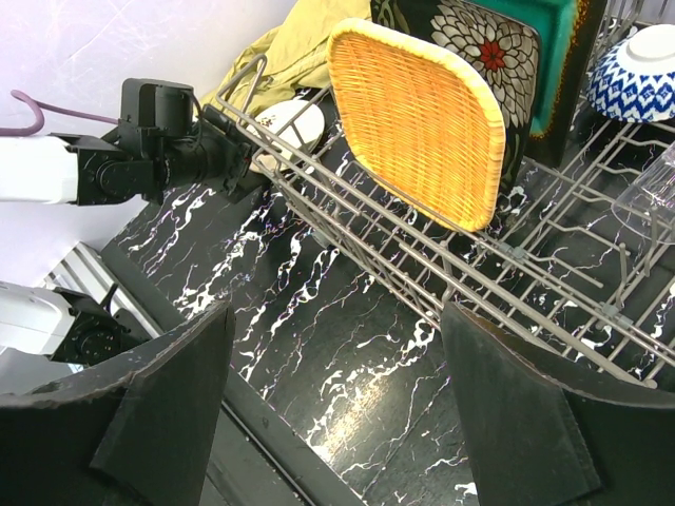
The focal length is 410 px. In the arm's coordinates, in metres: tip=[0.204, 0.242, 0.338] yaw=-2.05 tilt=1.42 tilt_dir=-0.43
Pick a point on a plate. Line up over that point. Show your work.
Plate: pixel (565, 23)
Where the gripper would land: (451, 433)
Gap right in the picture ≈ 0.162 m
Gap up in the picture ≈ 0.286 m
Picture right, in the arm's axes = (cos(yaw), sin(yaw)) = (cos(-2.05), sin(-2.05)) = (-0.461, -0.887)
Picture up, in the arm's axes = (-sin(yaw), cos(yaw)) = (0.887, -0.461)
Move = gap right · picture right + gap up · picture up = 0.162 · (-0.461, -0.887) + 0.286 · (0.887, -0.461) = (0.179, -0.276) m
New position = tip + move = (0.204, 0.242) + (0.179, -0.276) = (0.383, -0.034) m
Distance to move = √(0.179² + (-0.276)²) = 0.329 m
Lined up before the move (within 0.02 m)? 0.329 ≥ 0.02, so no
